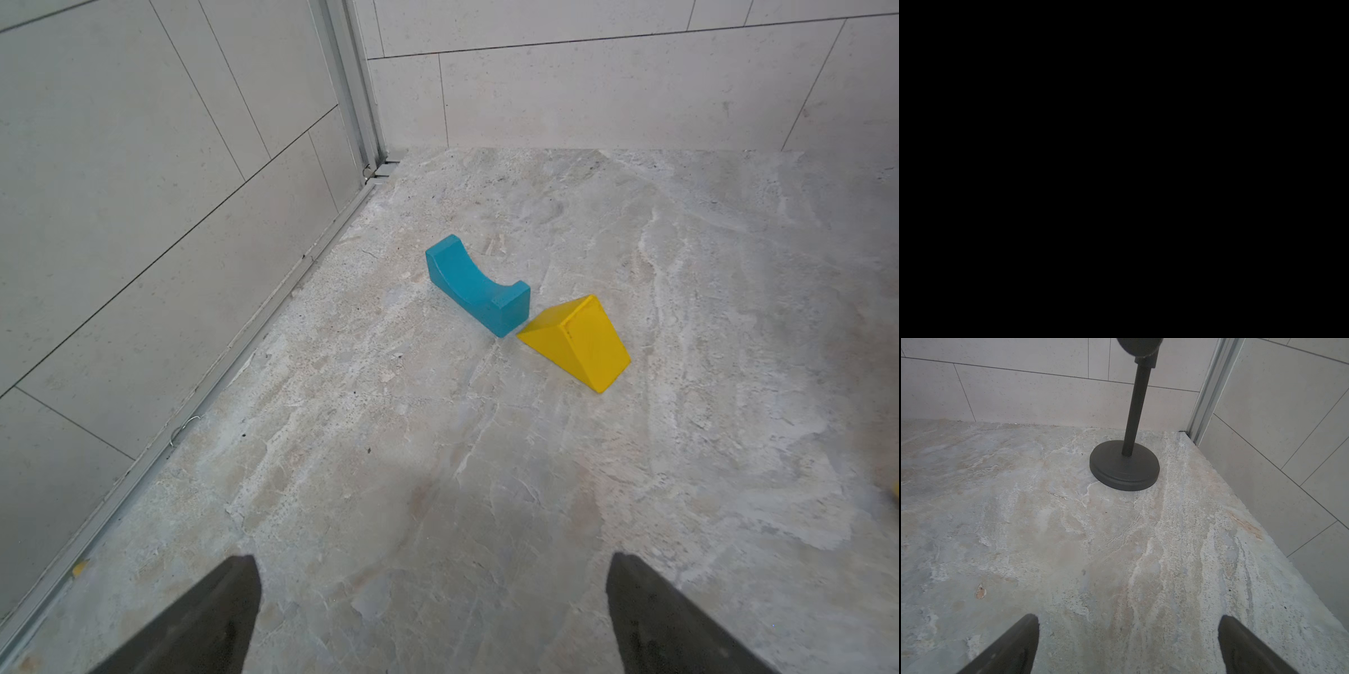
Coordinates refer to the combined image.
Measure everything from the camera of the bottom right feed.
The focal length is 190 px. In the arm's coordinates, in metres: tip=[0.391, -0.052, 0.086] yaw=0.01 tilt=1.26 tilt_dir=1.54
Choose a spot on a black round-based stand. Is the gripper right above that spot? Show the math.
Black round-based stand: pixel (1125, 466)
Spot straight below the gripper: (1119, 656)
Offset right in the picture: about -0.004 m
Offset up in the picture: about 0.215 m
Picture right, in the arm's axes = (cos(yaw), sin(yaw)) = (cos(0.01), sin(0.01)) = (1.000, 0.010)
Picture up, in the arm's axes = (-sin(yaw), cos(yaw)) = (-0.010, 1.000)
Move = offset right * picture right + offset up * picture up = -0.004 * (1.000, 0.010) + 0.215 * (-0.010, 1.000) = (-0.006, 0.215) m
New position = tip + move = (0.391, -0.052) + (-0.006, 0.215) = (0.385, 0.163) m
Length of the move = sqrt((-0.006)^2 + 0.215^2) = 0.215 m
Lined up (within 0.02 m)? 0.215 >= 0.02, so no
